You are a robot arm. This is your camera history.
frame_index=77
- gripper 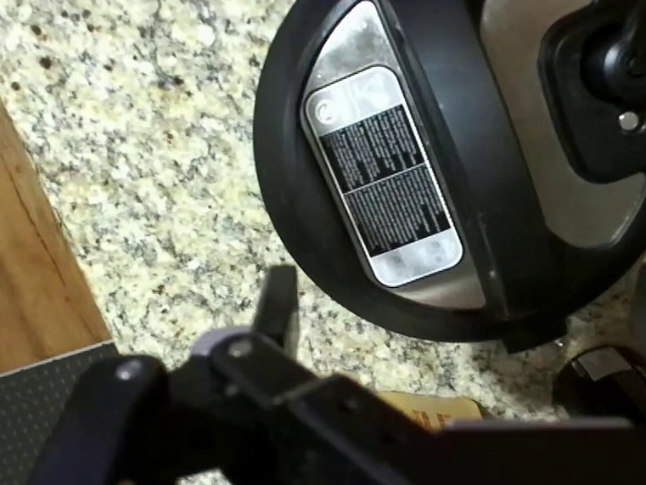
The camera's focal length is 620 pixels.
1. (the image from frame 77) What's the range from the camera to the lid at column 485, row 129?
24.6 cm
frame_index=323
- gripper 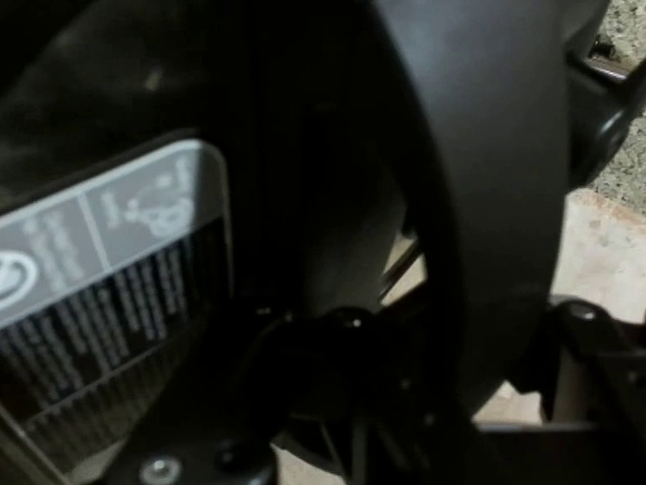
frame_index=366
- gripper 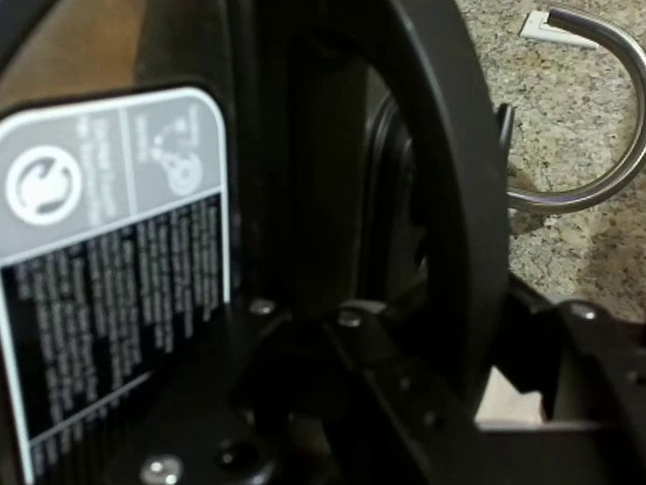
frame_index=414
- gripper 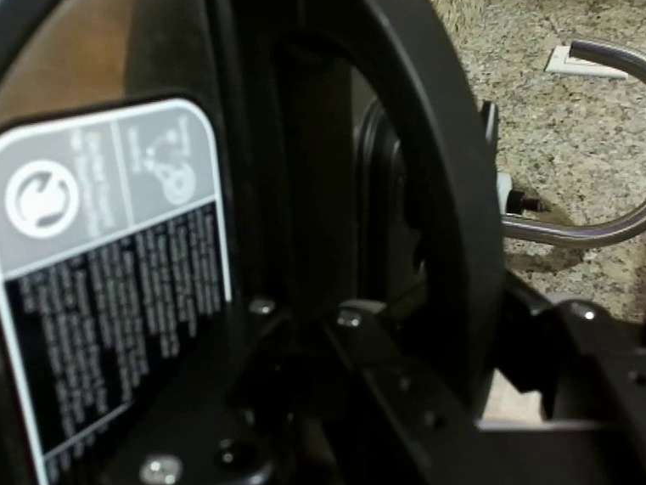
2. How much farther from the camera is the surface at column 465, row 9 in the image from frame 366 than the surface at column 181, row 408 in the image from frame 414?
88.4 cm
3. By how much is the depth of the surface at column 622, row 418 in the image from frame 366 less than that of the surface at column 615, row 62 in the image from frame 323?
59.8 cm
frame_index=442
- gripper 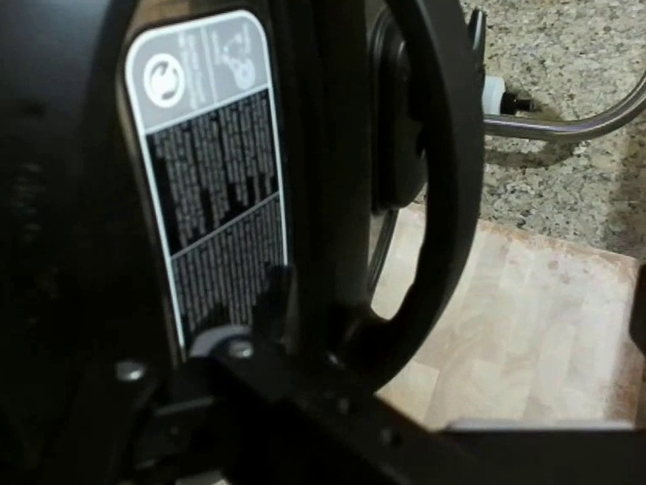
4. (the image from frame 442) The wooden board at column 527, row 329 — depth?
55.0 cm
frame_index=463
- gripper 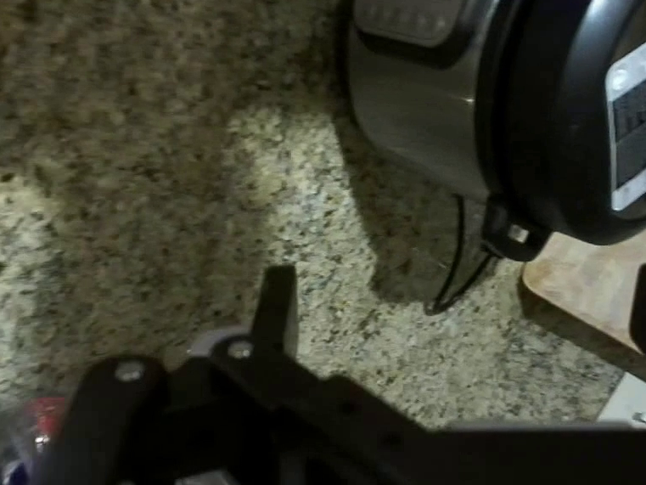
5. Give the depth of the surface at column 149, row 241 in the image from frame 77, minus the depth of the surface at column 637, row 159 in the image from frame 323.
-24.9 cm
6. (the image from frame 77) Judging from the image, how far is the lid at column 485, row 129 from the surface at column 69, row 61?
23.0 cm
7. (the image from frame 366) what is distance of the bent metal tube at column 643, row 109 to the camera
59.5 cm
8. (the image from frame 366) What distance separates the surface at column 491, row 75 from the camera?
87.5 cm
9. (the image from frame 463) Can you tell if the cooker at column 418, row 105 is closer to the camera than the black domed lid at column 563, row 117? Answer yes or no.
no
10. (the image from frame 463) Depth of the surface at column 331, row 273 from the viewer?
61.3 cm
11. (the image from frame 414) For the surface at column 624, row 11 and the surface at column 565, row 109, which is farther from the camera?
the surface at column 624, row 11
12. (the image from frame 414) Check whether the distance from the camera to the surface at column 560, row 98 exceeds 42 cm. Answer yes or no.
yes
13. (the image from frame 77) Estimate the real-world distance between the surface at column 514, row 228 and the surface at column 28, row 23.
27.4 cm
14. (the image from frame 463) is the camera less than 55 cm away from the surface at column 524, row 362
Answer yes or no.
no
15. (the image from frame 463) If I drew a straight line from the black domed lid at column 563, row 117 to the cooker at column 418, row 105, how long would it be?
9.8 cm
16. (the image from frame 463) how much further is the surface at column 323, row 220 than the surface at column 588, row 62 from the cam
25.3 cm
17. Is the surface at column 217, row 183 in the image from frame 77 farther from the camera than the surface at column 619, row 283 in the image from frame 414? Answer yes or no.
no
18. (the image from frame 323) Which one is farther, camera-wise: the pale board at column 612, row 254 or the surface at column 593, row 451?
the pale board at column 612, row 254
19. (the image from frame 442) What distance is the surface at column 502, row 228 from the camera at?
62.1 cm
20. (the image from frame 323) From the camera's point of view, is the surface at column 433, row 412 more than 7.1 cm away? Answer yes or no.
yes
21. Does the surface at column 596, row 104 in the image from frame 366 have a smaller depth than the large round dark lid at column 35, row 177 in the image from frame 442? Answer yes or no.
no
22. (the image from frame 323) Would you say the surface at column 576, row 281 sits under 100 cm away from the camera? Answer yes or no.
yes
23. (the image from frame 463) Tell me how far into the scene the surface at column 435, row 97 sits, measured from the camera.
38.7 cm
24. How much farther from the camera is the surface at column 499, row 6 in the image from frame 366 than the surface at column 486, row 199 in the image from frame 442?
26.8 cm
